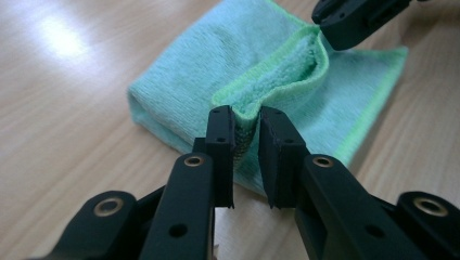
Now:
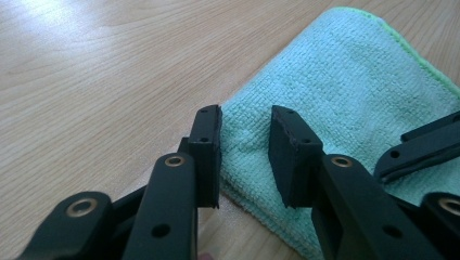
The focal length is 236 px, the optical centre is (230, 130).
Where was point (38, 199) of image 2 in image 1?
[40, 161]
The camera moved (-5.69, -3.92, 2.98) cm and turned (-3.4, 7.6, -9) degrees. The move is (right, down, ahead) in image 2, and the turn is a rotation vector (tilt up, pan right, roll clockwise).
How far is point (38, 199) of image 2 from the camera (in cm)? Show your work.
Same point in image 1: (40, 161)
Lens distortion: small
With the camera's turn undone = (40, 161) rotated by (3.4, -7.6, 9) degrees = (-19, 113)
Parallax in y = 113 - 199 = -86 px
Pixels from centre = 113 - 130 = -17 px
Depth = (focal length × move down - pixels from centre × move ahead) / parallax = (236 × (-3.92) - (-17) × 2.98) / (-86) = (-925.12 - (-50.66)) / (-86) = -874.46 / (-86) = 10.2 cm
